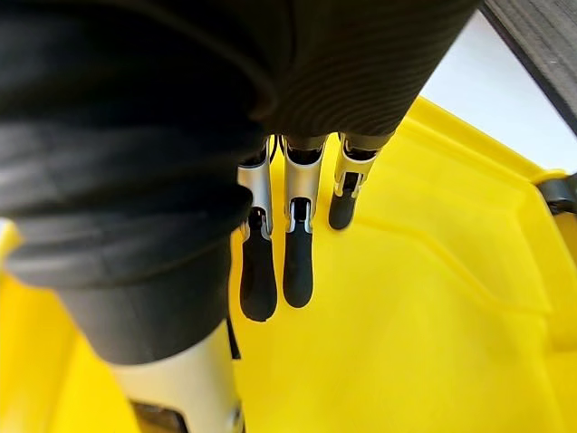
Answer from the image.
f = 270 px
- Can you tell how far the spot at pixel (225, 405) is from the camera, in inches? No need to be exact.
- 3 inches
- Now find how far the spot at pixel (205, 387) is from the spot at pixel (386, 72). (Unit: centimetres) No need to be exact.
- 8 centimetres
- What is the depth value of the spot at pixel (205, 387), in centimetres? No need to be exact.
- 6 centimetres
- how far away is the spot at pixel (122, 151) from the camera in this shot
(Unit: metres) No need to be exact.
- 0.04 metres
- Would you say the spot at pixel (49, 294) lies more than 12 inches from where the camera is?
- no
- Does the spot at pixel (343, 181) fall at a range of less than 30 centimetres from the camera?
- yes
